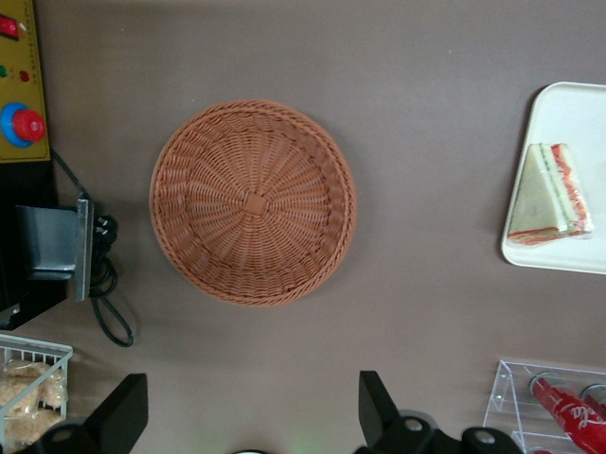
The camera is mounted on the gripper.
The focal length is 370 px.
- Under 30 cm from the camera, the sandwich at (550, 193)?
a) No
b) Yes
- a
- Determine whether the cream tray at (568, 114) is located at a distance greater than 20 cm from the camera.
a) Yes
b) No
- a
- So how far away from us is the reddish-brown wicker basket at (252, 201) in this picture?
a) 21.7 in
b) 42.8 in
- a
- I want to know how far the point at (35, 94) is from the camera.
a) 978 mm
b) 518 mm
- b
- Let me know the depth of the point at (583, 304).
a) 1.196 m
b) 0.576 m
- b
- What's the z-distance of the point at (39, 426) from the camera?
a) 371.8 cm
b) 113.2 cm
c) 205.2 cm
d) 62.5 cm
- d
